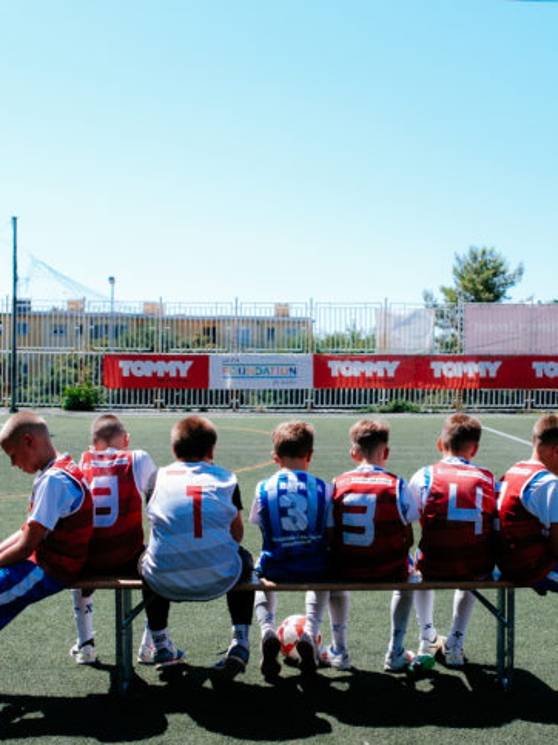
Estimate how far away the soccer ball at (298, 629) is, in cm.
401.2
